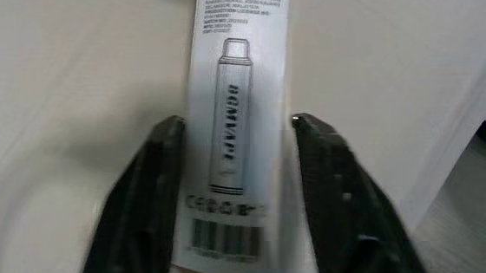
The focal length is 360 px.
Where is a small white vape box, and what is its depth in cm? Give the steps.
Position in the image: (240, 79)
Edges: (189, 74), (284, 80)
Span in pixels = √((284 − 189)² + (80 − 74)²) = 95 px
True span ≈ 2.9 cm
Depth = focal length × true span / span in pixels = 360 × 2.9 / 95 = 11.0 cm
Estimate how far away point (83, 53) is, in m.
0.15
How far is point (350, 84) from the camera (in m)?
0.13
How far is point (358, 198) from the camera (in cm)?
7.3
